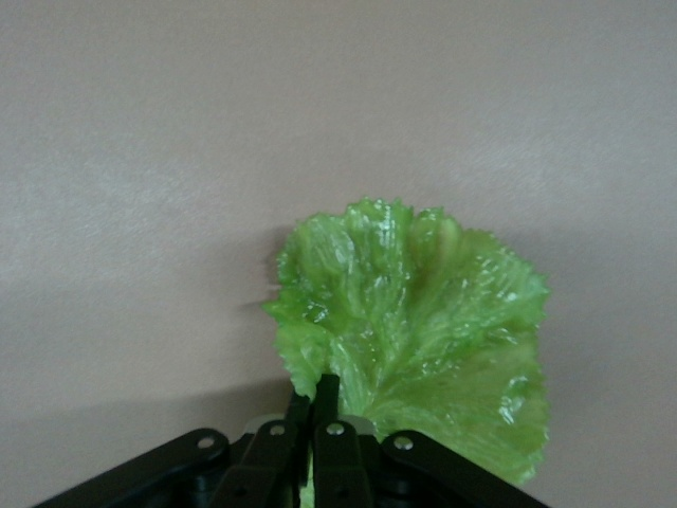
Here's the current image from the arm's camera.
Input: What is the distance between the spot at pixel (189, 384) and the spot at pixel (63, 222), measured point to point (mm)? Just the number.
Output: 80
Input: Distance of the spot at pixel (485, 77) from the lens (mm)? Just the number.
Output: 178
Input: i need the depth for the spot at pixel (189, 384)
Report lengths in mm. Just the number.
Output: 167
